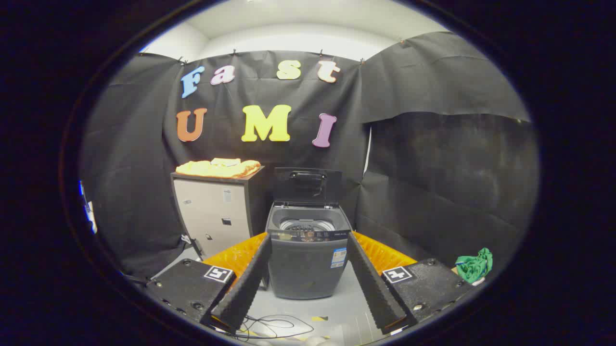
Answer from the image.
Find an orange-yellow garment and give the pixel.
=> (217, 168)
Locate a dark grey top-loading washing machine with one point.
=> (308, 262)
Estimate the camera's range to the drum. Roughly is fine. Say it as you would aloud.
=> Eighty-one centimetres
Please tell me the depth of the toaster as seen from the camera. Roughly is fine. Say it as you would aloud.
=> Not in view
